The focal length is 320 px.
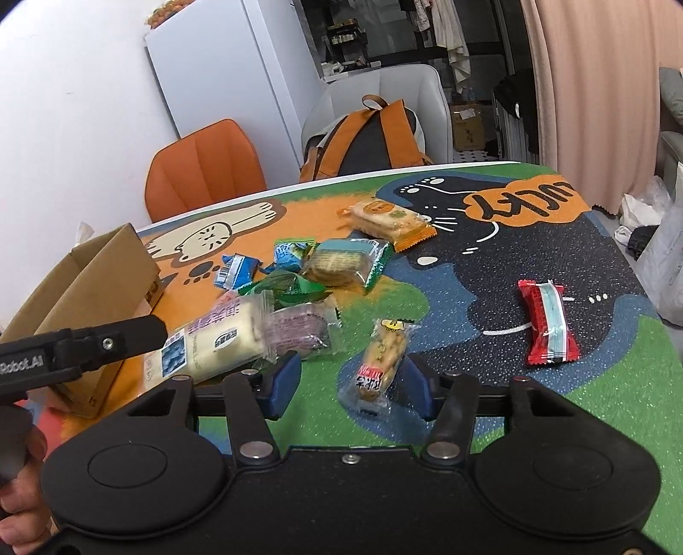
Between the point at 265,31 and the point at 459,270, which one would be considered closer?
the point at 459,270

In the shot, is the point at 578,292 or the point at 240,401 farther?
the point at 578,292

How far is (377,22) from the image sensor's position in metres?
2.28

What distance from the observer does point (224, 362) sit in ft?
0.63

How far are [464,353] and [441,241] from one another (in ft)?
0.42

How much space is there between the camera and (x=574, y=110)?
1.02 metres

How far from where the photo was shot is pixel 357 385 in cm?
16.6

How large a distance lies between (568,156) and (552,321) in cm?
149.8

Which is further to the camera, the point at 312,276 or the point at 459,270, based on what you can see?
the point at 312,276

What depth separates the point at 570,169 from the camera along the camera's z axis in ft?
3.96

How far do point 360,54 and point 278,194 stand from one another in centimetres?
273.5

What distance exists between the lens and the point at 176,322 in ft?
0.96

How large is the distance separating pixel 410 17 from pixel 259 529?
2864mm

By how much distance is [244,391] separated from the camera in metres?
0.08

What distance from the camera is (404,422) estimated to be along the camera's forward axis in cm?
15.8

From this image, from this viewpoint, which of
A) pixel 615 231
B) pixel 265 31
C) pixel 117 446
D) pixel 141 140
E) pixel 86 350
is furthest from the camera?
pixel 615 231

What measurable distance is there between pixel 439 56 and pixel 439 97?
2.41 m

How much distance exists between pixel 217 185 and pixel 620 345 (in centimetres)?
119.4

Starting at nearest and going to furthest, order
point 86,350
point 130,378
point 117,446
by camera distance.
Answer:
1. point 117,446
2. point 86,350
3. point 130,378

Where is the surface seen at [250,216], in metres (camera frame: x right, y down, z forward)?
(-0.153, -0.100, 0.465)

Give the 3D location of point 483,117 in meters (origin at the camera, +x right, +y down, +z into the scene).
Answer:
(1.152, -1.420, 2.331)

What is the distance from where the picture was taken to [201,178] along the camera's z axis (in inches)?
41.35

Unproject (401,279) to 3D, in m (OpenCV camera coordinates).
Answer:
(0.041, -0.002, 0.254)
